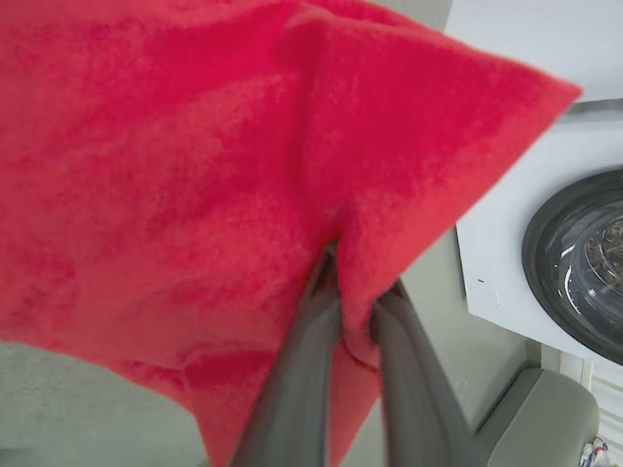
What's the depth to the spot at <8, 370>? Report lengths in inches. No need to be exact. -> ~6 inches
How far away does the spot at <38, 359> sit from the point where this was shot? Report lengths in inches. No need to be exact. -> ~6 inches
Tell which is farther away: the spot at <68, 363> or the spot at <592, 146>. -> the spot at <592, 146>
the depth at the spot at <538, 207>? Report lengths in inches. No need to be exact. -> ~23 inches
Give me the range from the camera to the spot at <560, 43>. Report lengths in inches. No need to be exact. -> ~20 inches
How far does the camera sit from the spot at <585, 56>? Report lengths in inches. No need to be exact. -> ~20 inches
